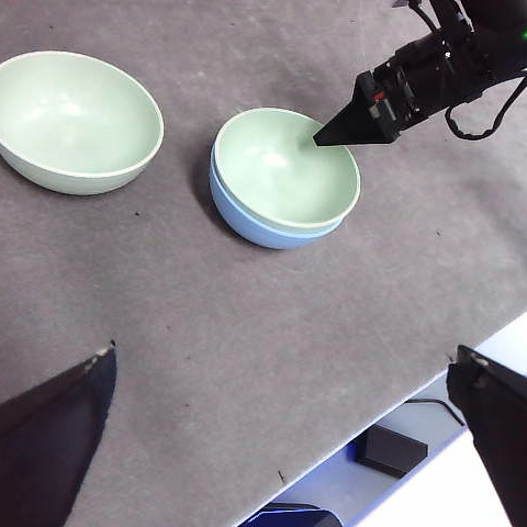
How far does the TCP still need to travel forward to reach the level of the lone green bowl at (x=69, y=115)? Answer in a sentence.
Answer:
Along the tool axis, the lone green bowl at (x=69, y=115) sits beyond the tool tip by 36.1 cm.
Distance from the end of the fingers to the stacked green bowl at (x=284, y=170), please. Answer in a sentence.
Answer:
The stacked green bowl at (x=284, y=170) is located 40.9 cm from the end effector's fingertips.
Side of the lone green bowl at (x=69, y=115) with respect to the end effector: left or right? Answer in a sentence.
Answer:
Relative to the end effector, the lone green bowl at (x=69, y=115) falls on the left.
